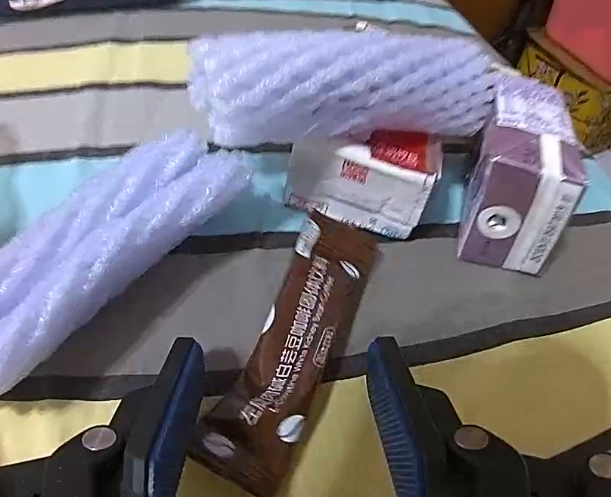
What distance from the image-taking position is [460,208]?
19.5cm

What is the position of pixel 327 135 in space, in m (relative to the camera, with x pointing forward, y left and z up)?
(0.143, -0.007, 0.035)

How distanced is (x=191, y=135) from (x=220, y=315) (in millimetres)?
59

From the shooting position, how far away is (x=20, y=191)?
0.157 meters

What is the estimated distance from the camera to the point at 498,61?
32.0cm

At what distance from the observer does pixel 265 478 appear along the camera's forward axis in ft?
0.358

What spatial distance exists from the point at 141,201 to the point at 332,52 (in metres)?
0.069

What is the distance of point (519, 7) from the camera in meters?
0.668

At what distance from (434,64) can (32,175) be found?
0.158 meters

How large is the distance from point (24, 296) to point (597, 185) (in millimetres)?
275

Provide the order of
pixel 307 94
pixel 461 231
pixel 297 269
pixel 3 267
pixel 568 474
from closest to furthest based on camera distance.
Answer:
pixel 568 474 → pixel 3 267 → pixel 307 94 → pixel 297 269 → pixel 461 231

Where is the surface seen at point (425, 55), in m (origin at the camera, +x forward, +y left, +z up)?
(0.140, -0.040, 0.063)

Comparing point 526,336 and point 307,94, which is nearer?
point 307,94

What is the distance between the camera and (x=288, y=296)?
0.475ft

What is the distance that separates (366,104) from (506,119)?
0.187 feet

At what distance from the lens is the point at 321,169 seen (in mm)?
160

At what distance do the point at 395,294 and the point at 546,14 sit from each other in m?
0.796

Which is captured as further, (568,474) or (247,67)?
(247,67)

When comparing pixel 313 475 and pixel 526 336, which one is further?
pixel 526 336

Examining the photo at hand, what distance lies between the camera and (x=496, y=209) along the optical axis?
0.153 meters

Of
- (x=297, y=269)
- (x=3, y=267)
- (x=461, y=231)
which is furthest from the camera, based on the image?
(x=461, y=231)

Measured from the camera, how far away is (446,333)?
15.3 centimetres

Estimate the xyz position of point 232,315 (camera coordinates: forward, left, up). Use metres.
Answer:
(0.144, 0.023, -0.021)
